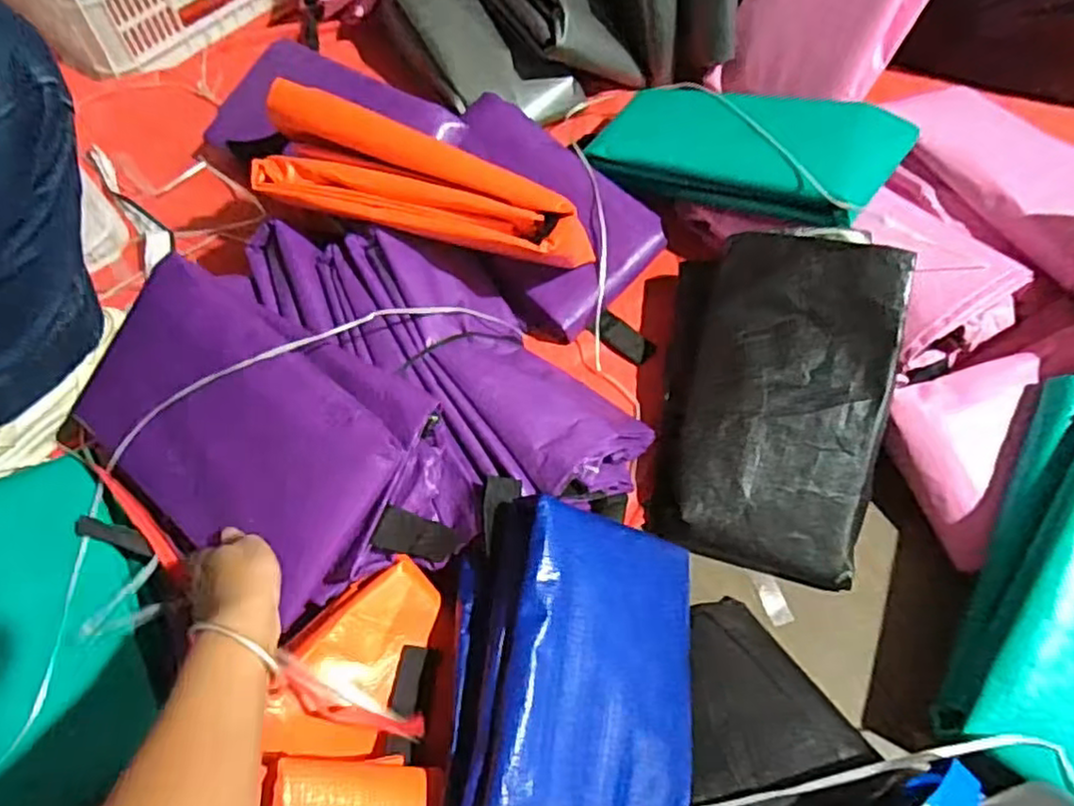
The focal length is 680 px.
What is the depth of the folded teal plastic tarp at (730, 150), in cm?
77.2
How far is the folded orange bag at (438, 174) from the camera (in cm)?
62.3
